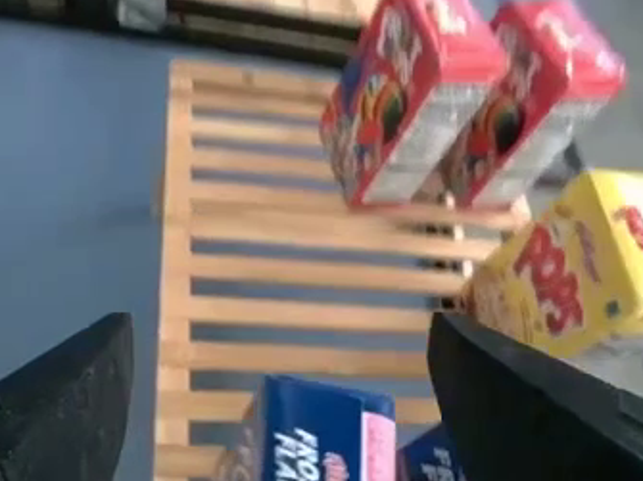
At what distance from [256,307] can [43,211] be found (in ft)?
0.922

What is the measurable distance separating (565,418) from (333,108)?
1.172ft

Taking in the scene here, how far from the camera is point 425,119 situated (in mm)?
345

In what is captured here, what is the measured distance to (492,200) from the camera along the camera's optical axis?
1.417 ft

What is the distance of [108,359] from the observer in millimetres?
86

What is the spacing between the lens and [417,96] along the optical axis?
337 millimetres

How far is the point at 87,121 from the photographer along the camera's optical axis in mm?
594

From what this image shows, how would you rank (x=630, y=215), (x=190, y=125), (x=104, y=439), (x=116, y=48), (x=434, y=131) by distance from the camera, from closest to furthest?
(x=104, y=439) < (x=630, y=215) < (x=434, y=131) < (x=190, y=125) < (x=116, y=48)

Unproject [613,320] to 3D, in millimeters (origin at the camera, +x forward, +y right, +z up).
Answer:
(278, 120, -34)

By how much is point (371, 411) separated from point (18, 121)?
510mm

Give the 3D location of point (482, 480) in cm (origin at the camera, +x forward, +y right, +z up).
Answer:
(9.3, 2.3, -3.4)

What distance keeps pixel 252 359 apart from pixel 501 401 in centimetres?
25.4

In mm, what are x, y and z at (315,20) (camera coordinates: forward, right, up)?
(781, -10, 276)

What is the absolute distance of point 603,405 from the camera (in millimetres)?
75

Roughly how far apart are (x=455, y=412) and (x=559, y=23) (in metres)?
0.327

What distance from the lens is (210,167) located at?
1.290 feet

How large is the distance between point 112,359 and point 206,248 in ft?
0.927

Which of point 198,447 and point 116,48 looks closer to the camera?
point 198,447

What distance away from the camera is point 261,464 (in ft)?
0.592

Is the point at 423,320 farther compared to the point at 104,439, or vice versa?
the point at 423,320

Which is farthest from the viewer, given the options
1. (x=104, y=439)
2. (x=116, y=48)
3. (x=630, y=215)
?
(x=116, y=48)

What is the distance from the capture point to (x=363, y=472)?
185 mm

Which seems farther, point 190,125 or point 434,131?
point 190,125
